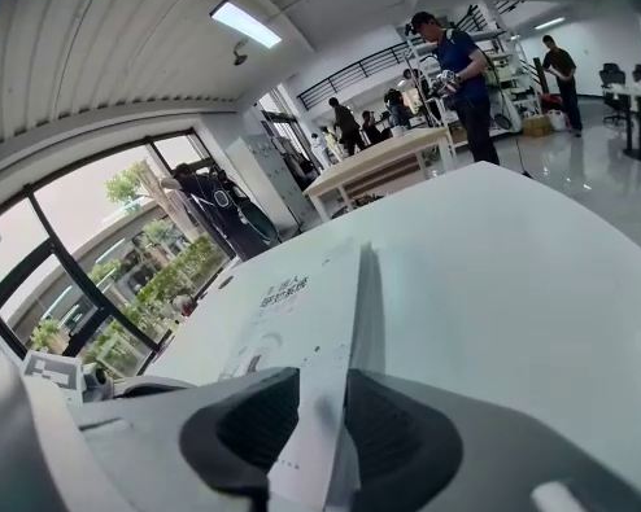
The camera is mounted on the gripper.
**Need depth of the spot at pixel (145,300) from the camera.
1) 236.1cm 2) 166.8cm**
2

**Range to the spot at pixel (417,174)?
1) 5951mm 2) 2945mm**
2

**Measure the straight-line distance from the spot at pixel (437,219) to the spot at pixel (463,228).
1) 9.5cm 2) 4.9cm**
2

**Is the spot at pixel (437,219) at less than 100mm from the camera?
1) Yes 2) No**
2

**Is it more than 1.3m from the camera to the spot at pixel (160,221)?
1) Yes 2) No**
1

